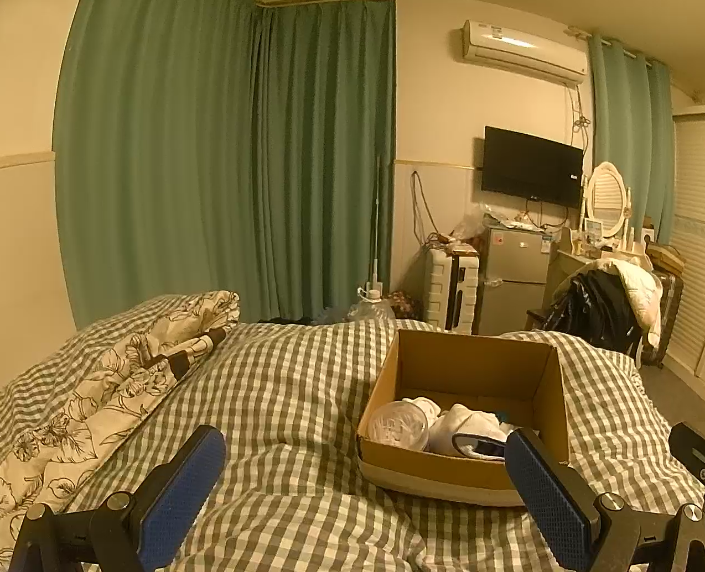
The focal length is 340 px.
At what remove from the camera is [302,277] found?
2.382 metres

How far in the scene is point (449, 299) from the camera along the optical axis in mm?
1832

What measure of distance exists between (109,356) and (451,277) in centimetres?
165.3

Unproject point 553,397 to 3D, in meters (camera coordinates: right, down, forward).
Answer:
(0.243, 0.127, 0.343)

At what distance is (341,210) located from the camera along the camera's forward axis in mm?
2239

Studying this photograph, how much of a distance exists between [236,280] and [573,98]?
103.51 inches

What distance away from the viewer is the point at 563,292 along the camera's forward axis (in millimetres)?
1287

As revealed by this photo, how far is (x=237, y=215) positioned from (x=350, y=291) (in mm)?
926

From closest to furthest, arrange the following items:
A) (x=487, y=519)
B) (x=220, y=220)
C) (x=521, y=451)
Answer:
(x=521, y=451)
(x=487, y=519)
(x=220, y=220)

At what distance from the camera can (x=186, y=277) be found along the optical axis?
141.8 centimetres

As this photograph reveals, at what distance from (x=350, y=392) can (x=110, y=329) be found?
0.467 m

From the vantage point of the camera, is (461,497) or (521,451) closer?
(521,451)

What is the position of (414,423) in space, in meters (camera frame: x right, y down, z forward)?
(0.064, 0.140, 0.326)

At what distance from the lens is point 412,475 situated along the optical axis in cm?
30.1

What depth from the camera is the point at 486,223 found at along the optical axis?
6.151 feet

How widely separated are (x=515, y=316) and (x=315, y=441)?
180.8 cm

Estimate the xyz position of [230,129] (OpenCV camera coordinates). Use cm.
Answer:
(-70.7, -93.3, 175.7)

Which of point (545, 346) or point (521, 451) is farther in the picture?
point (545, 346)

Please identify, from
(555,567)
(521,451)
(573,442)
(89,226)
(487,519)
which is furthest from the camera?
(89,226)

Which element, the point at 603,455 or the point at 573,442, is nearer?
the point at 603,455

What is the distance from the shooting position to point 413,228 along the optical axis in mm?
2192

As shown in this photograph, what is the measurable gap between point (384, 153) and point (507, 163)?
0.798m

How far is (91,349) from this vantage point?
44.7cm
